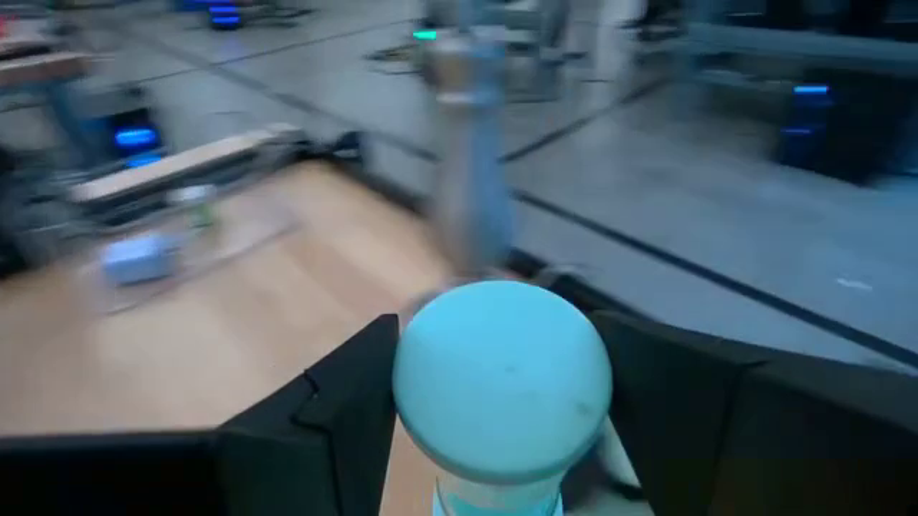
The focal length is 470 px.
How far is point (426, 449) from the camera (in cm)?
8.6
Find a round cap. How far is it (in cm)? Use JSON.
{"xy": [502, 381], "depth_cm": 9.1}
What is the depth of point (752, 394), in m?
0.058
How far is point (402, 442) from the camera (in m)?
0.327
